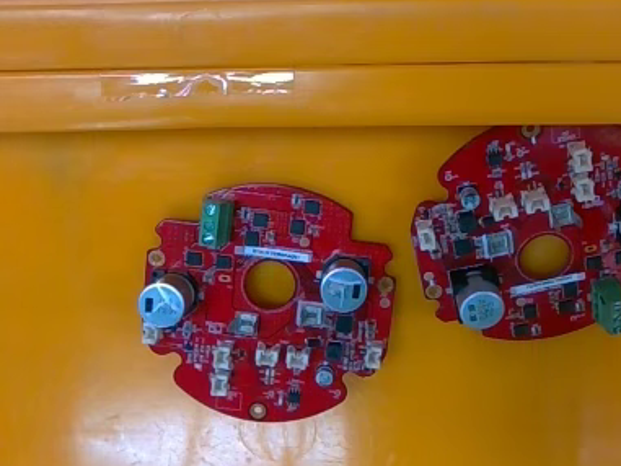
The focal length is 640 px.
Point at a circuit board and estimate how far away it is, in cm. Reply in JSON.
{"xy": [229, 354], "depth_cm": 23.7}
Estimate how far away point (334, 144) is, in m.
0.23
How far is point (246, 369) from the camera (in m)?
0.24
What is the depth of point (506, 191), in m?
0.22
